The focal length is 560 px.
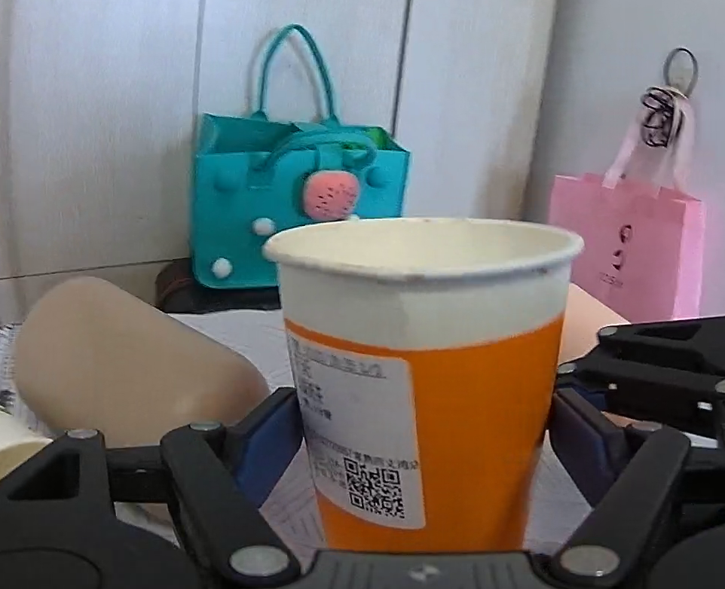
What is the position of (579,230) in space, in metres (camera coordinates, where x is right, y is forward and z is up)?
(0.367, 0.898, 0.108)

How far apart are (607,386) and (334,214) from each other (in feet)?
1.868

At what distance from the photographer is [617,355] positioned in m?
0.178

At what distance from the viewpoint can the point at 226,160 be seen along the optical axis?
63.5cm

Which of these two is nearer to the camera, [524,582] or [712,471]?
[524,582]

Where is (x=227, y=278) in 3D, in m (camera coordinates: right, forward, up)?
(-0.179, 0.730, 0.021)

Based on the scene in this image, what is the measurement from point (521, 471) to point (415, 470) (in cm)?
2.6

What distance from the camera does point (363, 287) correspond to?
10.0 centimetres

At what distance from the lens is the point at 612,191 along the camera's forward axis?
2.765 ft

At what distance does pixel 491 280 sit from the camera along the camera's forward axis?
0.098 m

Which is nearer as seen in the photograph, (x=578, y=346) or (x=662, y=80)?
(x=578, y=346)

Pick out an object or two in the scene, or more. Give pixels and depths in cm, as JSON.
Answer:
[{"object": "pink bag", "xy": [631, 245], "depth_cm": 81.3}, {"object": "teal bag", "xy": [301, 193], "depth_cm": 69.2}, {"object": "beige cup", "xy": [126, 359], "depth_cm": 19.5}, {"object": "orange paper cup", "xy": [451, 396], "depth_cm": 10.5}]

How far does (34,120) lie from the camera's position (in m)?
0.669

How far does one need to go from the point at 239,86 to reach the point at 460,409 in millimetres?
784

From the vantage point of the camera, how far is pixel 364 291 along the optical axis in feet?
0.329

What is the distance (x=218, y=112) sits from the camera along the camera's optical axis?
791 mm

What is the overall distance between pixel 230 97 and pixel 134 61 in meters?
0.159

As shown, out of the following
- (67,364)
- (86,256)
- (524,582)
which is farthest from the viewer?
(86,256)
